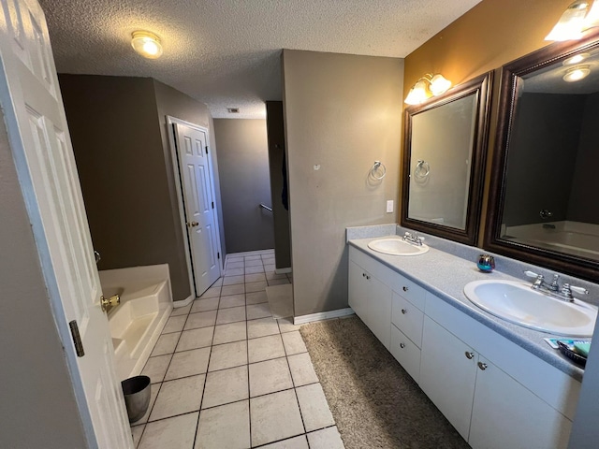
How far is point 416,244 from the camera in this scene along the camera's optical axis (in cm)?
208

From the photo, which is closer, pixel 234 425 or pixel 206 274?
pixel 234 425

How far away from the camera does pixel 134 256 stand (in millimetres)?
2586

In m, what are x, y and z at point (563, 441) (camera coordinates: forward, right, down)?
(0.81, 0.88, 0.72)

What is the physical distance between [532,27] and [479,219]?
1041 mm

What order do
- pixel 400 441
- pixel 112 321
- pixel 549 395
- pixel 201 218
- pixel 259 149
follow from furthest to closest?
pixel 259 149
pixel 201 218
pixel 112 321
pixel 400 441
pixel 549 395

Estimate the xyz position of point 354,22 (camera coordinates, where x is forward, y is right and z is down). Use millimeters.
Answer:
(1642, 369, -1360)

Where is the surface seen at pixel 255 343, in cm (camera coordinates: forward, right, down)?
(213, -39, 104)

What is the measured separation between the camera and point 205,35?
5.59 ft

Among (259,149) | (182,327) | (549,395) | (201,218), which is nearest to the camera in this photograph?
(549,395)

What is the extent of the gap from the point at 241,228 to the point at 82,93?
276cm

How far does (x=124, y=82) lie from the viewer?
230 cm

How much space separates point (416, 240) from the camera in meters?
2.09

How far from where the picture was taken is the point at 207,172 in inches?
130

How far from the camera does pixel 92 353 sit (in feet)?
2.59

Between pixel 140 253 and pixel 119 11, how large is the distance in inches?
80.7

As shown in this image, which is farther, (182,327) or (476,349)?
(182,327)

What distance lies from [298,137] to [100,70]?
1.87 m

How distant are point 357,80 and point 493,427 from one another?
94.0 inches

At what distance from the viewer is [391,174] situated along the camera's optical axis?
233 cm

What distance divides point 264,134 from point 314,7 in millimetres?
2931

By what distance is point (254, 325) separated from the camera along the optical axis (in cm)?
240

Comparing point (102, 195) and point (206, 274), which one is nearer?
point (102, 195)
